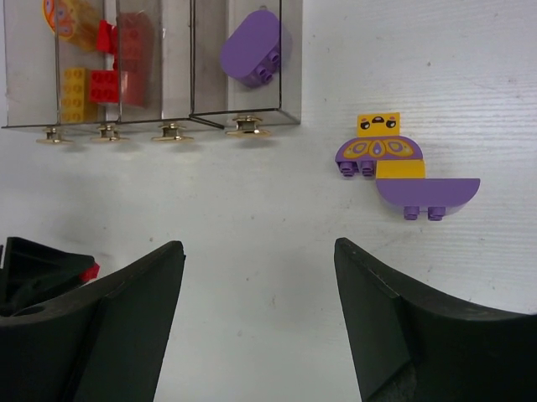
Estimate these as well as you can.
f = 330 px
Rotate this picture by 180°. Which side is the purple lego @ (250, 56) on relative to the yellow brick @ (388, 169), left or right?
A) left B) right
B
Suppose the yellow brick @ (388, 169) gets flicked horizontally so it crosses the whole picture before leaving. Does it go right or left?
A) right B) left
B
